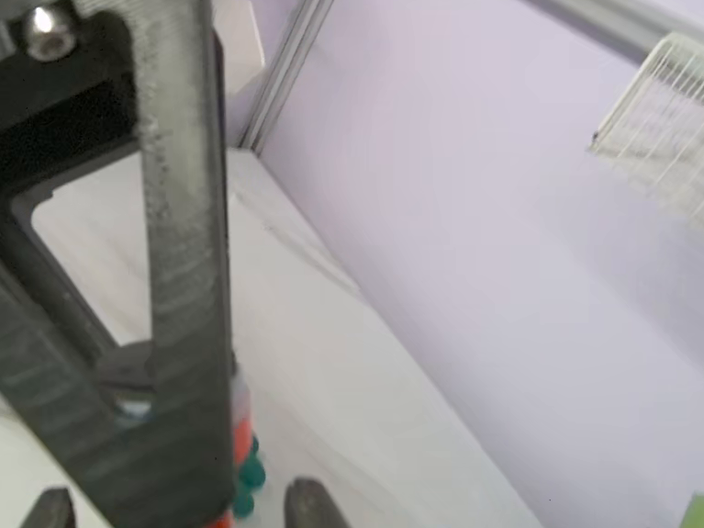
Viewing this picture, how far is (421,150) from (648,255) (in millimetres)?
248

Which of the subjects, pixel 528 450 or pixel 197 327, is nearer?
pixel 197 327

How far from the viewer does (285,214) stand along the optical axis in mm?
861

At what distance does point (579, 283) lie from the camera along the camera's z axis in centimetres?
66.7

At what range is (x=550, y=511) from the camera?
69.3cm

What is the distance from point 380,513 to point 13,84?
544mm

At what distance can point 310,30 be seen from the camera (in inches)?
34.87

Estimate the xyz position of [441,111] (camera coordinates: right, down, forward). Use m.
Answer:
(0.097, -0.168, 0.755)

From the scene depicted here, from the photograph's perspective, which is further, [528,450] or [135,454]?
[528,450]

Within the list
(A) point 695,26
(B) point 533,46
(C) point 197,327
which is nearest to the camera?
(C) point 197,327

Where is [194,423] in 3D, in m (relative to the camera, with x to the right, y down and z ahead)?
(-0.020, 0.019, 0.079)

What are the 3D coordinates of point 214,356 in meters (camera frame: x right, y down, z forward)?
(-0.018, 0.011, 0.078)

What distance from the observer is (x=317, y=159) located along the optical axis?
89.1 centimetres

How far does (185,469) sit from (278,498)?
1.539 ft

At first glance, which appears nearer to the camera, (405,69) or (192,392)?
(192,392)

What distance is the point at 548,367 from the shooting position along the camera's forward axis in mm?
689

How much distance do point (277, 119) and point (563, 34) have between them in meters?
0.43

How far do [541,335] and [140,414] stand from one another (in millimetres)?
646

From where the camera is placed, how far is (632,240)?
635 mm

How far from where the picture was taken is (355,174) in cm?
84.2

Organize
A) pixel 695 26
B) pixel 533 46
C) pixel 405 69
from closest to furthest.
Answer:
pixel 695 26 → pixel 533 46 → pixel 405 69

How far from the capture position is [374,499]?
1.908 feet

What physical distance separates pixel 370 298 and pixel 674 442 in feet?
1.06
